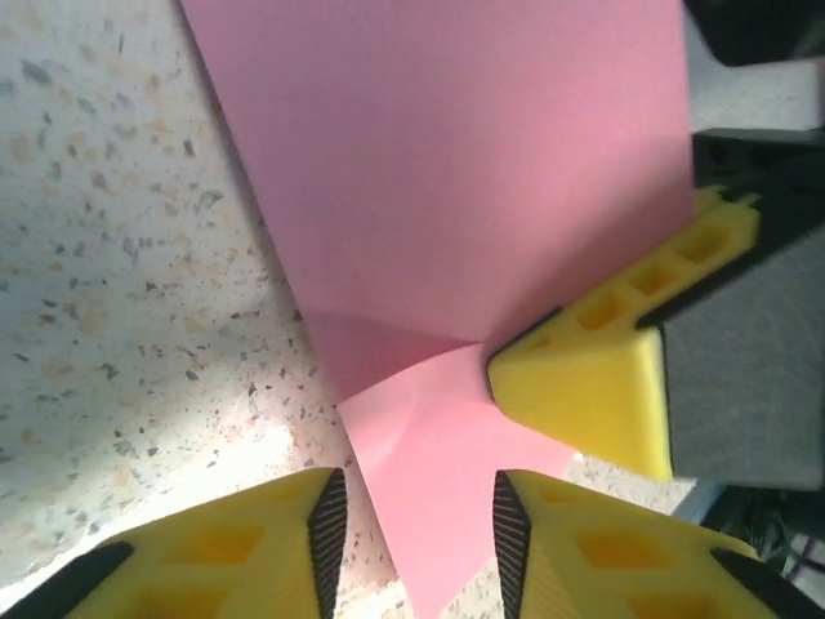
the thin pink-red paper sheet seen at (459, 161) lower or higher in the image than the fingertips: higher
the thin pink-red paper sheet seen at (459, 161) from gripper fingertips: 2.7 inches
